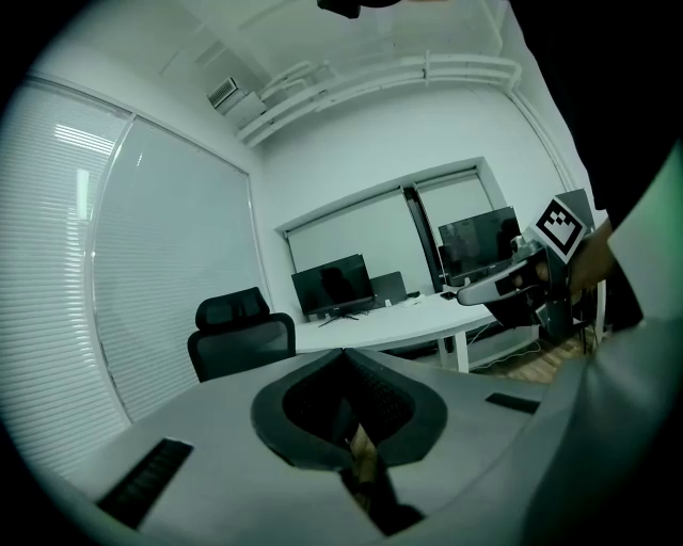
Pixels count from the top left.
Query: From where the camera sits, does the point at x=268, y=244 lie nearer than the point at x=248, y=253? Reply YES or NO.
Result: NO
Query: Report the depth value at the point at x=283, y=163.
Result: approximately 5.7 ft
Query: Could you estimate how far the point at x=360, y=247 is from the camera?
Result: approximately 5.3 ft
Query: When you look at this picture and think about how far things are from the camera, which would you say is nearer, the point at x=356, y=166 or the point at x=346, y=320?
Result: the point at x=346, y=320
Query: What's the range from the camera to the point at x=222, y=186?
Result: approximately 3.7 ft
